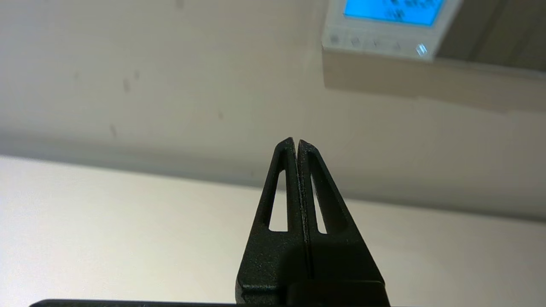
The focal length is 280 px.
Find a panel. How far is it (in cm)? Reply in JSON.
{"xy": [388, 25], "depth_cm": 20.2}
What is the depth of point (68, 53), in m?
0.264
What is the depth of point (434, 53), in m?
0.213
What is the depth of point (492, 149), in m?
0.289
